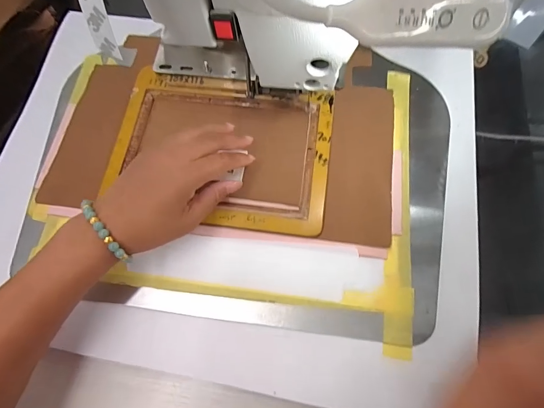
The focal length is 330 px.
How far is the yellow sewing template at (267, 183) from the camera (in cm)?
35.4
